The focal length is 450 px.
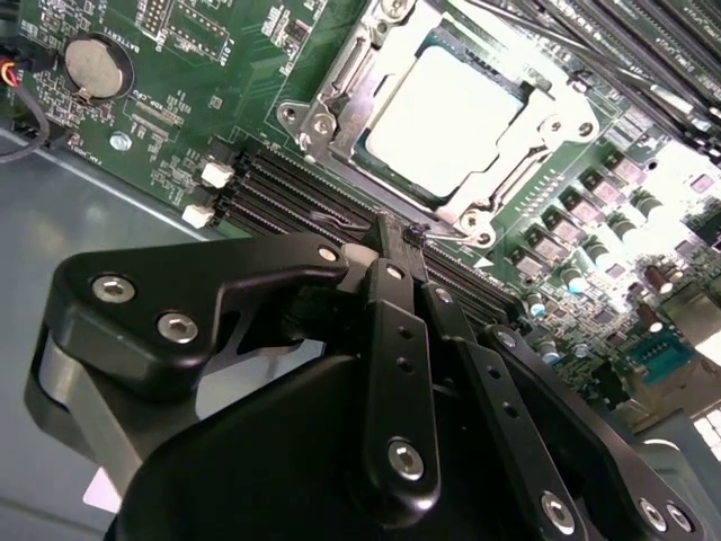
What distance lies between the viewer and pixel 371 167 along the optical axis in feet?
0.567

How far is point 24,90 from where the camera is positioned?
151 millimetres

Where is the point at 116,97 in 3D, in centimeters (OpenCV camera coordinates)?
(-9.1, -6.4, 16.5)

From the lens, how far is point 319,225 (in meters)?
0.190

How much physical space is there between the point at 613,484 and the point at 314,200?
13.9 cm

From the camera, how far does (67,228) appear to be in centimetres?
17.2

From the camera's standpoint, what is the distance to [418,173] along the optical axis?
168 millimetres

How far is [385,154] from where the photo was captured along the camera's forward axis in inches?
6.47

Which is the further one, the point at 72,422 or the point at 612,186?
the point at 612,186

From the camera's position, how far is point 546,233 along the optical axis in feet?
0.609

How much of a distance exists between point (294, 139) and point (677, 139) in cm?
14.1

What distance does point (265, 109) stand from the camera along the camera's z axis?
0.167 m

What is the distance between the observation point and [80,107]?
0.170m

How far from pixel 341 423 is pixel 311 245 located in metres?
0.050

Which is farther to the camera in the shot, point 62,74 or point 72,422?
point 62,74

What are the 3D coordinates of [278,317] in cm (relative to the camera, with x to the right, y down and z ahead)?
(-1.9, 1.2, 10.5)

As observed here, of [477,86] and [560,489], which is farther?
[477,86]

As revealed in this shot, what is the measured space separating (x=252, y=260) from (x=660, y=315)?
199 millimetres

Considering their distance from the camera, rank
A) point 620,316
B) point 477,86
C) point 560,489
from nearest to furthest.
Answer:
point 560,489
point 477,86
point 620,316

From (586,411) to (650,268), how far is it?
0.125 meters

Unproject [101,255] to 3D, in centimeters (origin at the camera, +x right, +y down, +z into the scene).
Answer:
(-4.4, -0.2, 7.6)

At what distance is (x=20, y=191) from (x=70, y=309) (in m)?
0.135

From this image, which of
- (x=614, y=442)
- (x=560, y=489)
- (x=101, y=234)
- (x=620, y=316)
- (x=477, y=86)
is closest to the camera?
(x=560, y=489)
